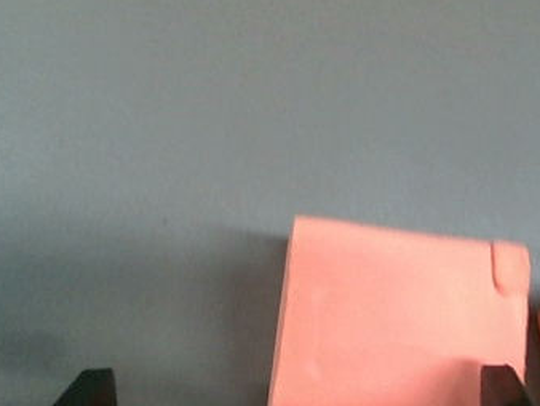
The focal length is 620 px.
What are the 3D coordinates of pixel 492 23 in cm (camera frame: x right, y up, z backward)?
(8.6, 7.0, -22.7)

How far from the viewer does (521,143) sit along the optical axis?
0.722ft

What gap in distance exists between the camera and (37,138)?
22.4 cm

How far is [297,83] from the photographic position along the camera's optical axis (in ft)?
0.74

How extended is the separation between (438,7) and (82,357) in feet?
0.58

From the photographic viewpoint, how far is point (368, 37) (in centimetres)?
22.7

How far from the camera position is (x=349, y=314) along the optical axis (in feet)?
0.50

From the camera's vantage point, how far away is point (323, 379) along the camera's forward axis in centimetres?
15.1

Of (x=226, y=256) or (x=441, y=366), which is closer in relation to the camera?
(x=441, y=366)

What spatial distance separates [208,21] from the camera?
22.9cm

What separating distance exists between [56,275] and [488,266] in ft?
0.46

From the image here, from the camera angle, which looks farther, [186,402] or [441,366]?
[186,402]

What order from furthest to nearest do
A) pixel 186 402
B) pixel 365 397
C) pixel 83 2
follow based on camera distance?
pixel 83 2, pixel 186 402, pixel 365 397

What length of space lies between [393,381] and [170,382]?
0.287 feet

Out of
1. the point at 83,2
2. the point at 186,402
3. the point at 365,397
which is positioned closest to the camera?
the point at 365,397

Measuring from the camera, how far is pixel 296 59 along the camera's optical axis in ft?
0.74

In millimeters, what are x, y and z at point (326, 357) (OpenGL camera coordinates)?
(14, -37, -151)

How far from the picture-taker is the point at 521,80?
0.22 metres

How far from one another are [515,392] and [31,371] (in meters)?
0.15

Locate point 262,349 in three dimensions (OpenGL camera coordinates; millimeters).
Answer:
(-2, -48, -211)

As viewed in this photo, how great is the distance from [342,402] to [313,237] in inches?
1.56

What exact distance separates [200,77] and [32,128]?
0.198 ft

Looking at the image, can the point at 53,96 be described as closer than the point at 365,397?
No
